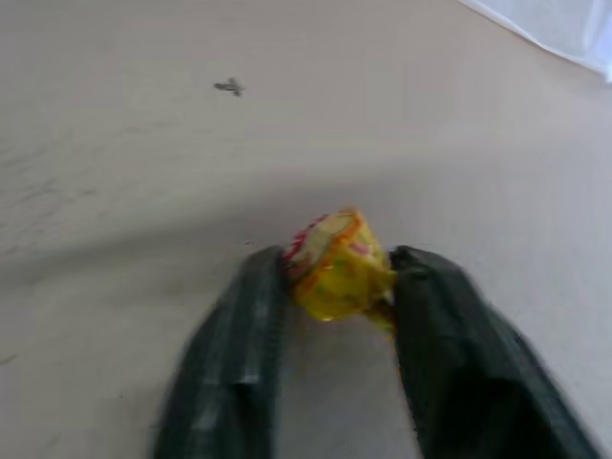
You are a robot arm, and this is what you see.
Input: What is the distance between the camera and the small yellow wrapped candy at column 335, row 266? Answer in inches. Round it. Number only.
Output: 3
Input: What is the distance between the camera and the surface at column 229, row 78? Answer in inches. Round it. Number only.
Output: 5
Input: What is the distance between the camera and the surface at column 288, row 333? Answer in inches. Round it. Number only.
Output: 4
Input: What is the distance between the camera and the surface at column 344, row 282? Answer in inches. Round it. Number only.
Output: 3
